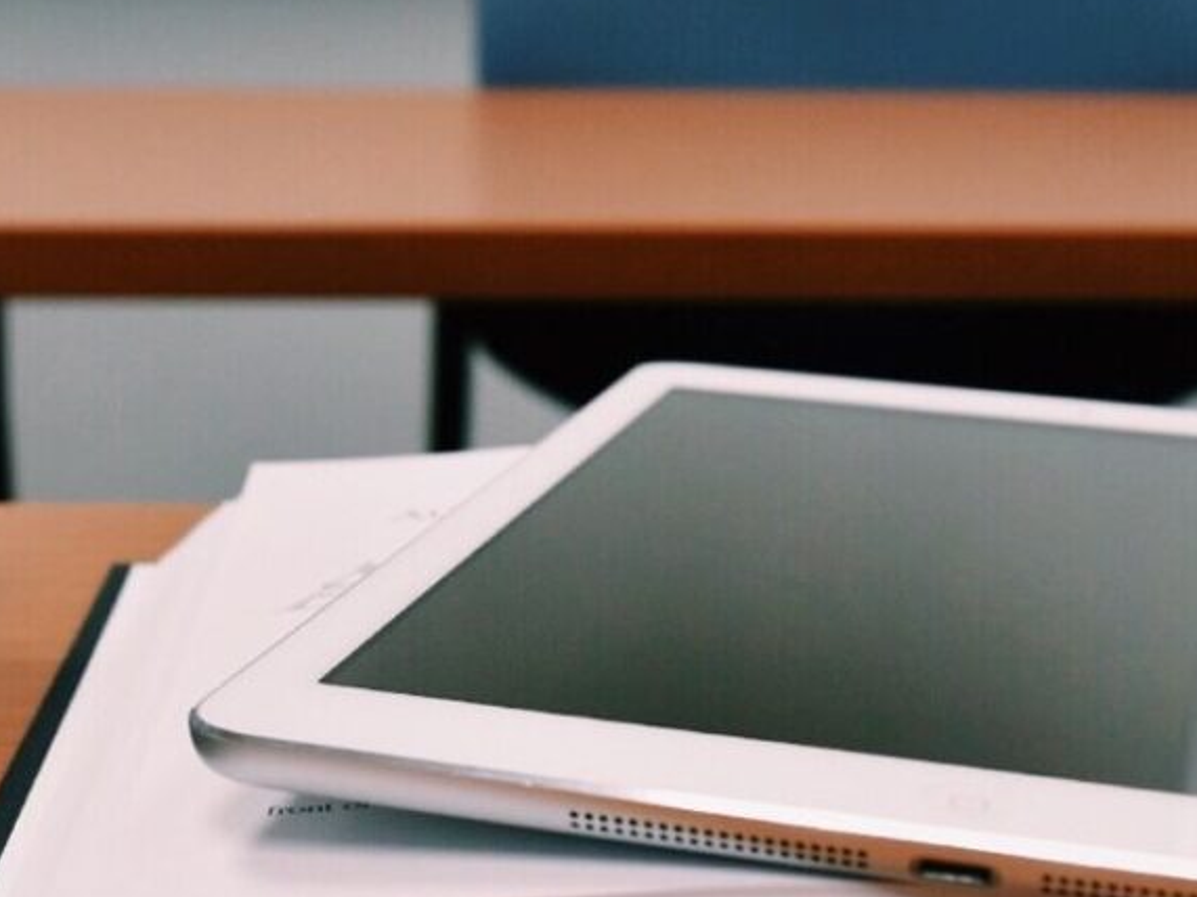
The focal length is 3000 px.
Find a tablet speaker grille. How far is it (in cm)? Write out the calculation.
Pixel: (722, 839)
Opposite edges: (567, 818), (871, 860)
Size in pixels = √((871 - 567)² + (860 - 818)²) = 307 px
Real size ≈ 3.9 cm
Depth = focal length × real size / size in pixels = 3000 × 3.9 / 307 = 38.1 cm
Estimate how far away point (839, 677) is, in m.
0.416
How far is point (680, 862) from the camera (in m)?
0.391
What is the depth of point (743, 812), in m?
0.384
